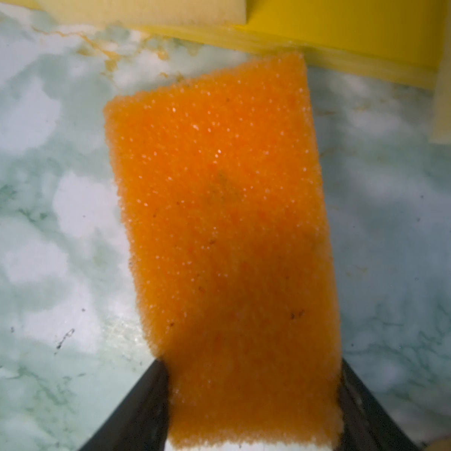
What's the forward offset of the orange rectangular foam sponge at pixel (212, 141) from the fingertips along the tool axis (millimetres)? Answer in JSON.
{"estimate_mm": 18}
